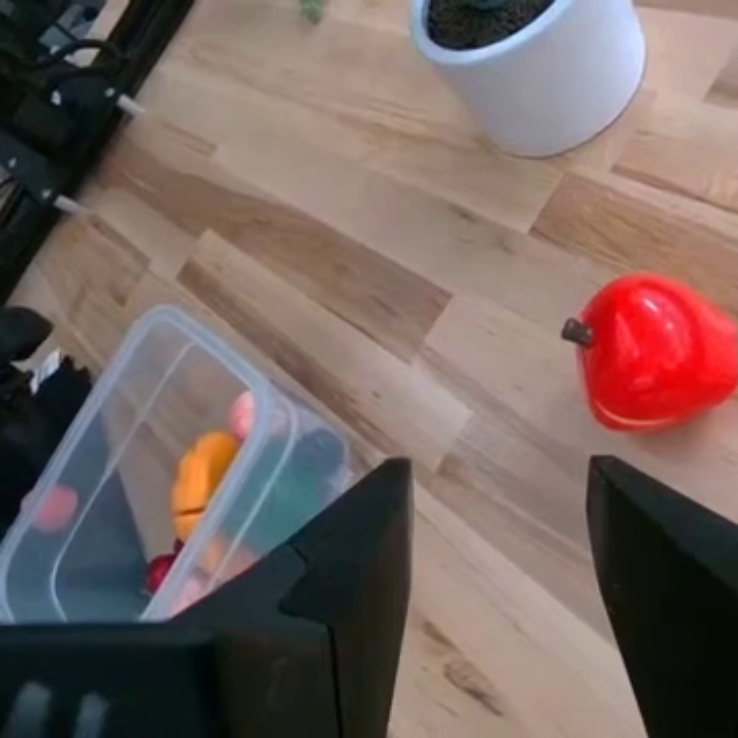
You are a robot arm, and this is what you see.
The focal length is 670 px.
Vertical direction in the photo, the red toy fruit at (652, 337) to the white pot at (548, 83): up.
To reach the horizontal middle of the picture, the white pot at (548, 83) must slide left.
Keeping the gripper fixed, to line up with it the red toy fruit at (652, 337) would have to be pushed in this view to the left.
